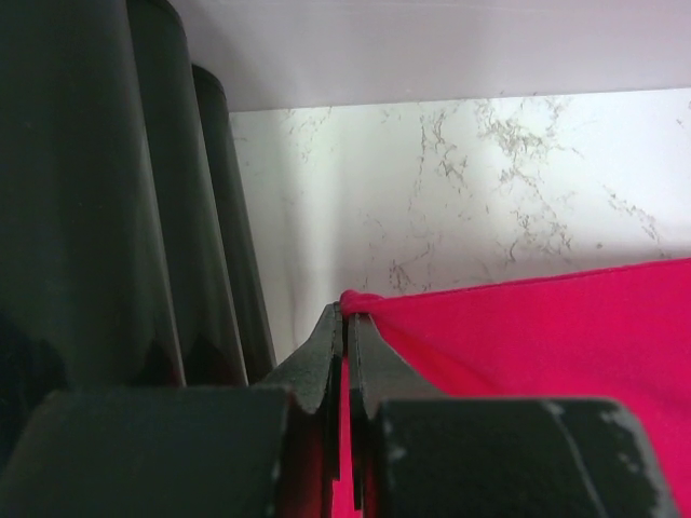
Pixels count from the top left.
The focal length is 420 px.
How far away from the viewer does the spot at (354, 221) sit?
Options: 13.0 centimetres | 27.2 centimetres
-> 27.2 centimetres
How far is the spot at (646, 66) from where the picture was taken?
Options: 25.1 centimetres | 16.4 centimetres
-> 25.1 centimetres
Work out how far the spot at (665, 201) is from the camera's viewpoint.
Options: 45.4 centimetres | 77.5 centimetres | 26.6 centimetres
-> 26.6 centimetres
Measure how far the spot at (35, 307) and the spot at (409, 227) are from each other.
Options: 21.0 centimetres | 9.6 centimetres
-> 21.0 centimetres
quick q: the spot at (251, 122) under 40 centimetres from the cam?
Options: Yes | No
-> Yes
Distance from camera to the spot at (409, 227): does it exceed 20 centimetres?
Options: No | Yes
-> Yes
